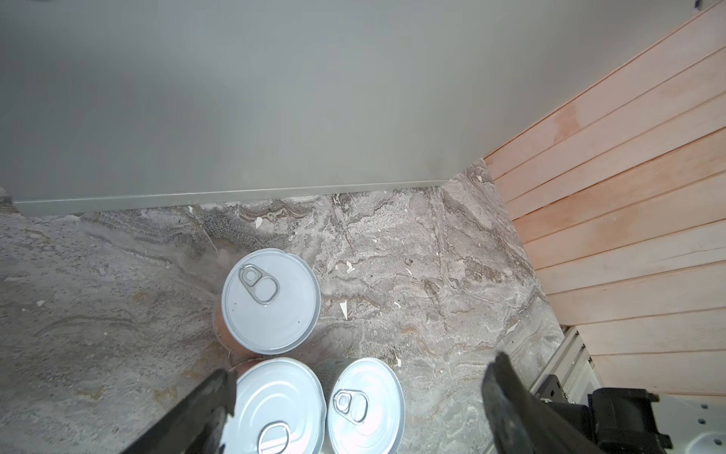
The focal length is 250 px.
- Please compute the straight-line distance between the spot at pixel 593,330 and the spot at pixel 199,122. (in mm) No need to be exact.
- About 848 mm, straight-line.
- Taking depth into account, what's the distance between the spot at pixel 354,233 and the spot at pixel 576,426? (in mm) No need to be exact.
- ~413 mm
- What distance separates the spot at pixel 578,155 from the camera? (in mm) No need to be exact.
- 595 mm or so.
